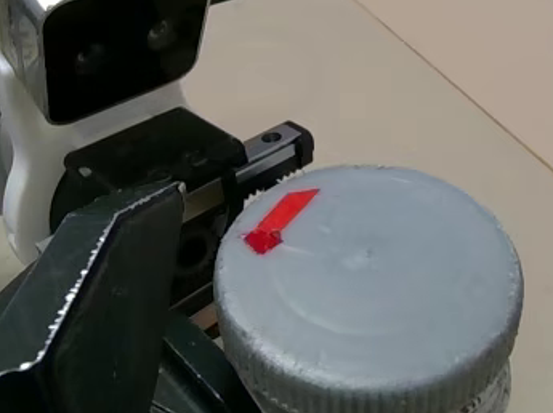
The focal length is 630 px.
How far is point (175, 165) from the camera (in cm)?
15.6
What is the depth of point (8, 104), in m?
0.15
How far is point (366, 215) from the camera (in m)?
0.11
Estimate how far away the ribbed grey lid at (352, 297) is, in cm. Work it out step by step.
Physical span ≈ 4.7 cm
Edge pixels: (217, 297), (521, 297)
Apparent span = 521 - 217 = 304 px
Distance = focal length · physical span / apparent span = 630 · 4.7 / 304 = 9.7 cm
